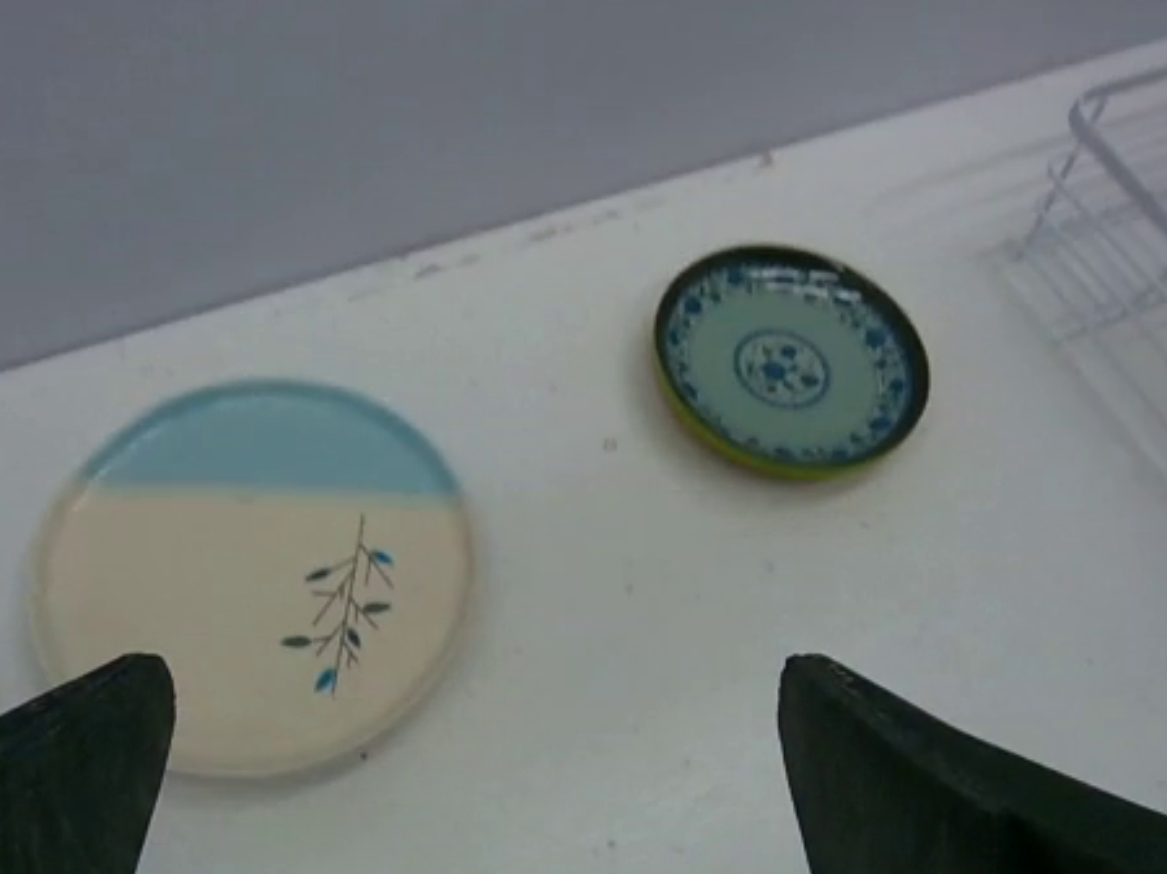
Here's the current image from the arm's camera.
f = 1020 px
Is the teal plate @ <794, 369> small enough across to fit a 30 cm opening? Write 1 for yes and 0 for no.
1
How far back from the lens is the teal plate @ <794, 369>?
approx. 54.9 cm
